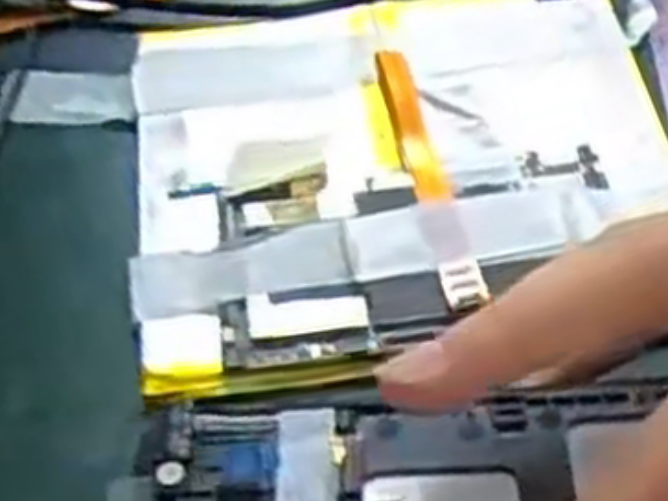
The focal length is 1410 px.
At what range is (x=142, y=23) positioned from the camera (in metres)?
0.391

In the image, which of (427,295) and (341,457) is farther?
(427,295)

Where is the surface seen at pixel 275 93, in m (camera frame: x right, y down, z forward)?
(-0.015, -0.041, 0.364)

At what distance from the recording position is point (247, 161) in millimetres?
350

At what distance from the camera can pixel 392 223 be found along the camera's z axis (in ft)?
1.069

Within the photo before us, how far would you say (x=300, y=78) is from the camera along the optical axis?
1.201 ft

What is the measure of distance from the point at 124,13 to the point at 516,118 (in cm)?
11.9

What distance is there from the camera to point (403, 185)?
1.107ft

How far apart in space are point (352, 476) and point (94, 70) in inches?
6.69

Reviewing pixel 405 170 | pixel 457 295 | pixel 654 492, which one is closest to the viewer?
pixel 654 492

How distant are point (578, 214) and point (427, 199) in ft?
0.116

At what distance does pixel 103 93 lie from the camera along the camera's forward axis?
378mm

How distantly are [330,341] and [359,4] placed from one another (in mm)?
116

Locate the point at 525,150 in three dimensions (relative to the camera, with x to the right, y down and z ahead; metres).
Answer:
(0.047, -0.024, 0.341)

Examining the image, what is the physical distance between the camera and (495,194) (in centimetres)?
33.0

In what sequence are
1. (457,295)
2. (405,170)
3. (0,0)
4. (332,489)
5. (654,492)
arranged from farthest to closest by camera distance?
(0,0) → (405,170) → (457,295) → (332,489) → (654,492)

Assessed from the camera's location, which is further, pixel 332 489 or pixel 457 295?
pixel 457 295

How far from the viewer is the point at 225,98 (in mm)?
364

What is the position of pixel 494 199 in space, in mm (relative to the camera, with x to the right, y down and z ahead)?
(37, -12, 329)

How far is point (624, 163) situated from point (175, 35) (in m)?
0.128

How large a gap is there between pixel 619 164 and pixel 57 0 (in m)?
0.165

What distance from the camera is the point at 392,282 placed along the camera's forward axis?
12.36 inches

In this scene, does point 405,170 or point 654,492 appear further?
point 405,170
